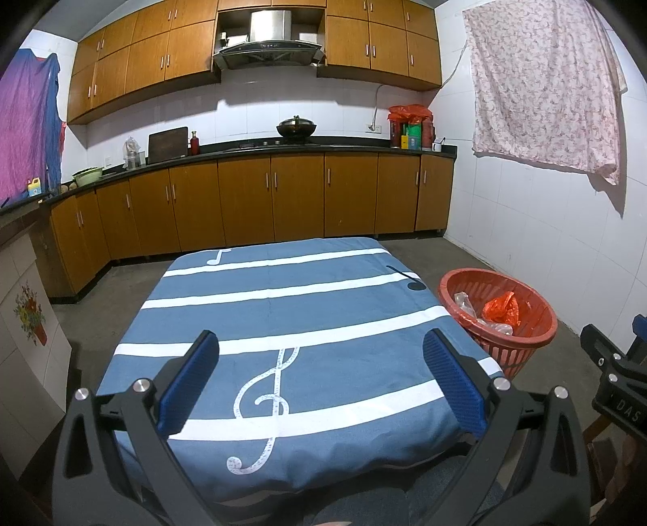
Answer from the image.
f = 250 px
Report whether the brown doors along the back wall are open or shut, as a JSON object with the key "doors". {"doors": "shut"}
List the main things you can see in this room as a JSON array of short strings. ["cabinets", "range hood", "black lidded pot", "blue striped cloth", "red plastic basket", "floral curtain", "purple and blue cloth", "green basin", "black gripper fingers"]
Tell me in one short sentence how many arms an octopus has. An octopus has eight arms.
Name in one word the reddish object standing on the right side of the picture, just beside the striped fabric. Basket
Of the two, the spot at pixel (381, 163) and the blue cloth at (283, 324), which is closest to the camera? the blue cloth at (283, 324)
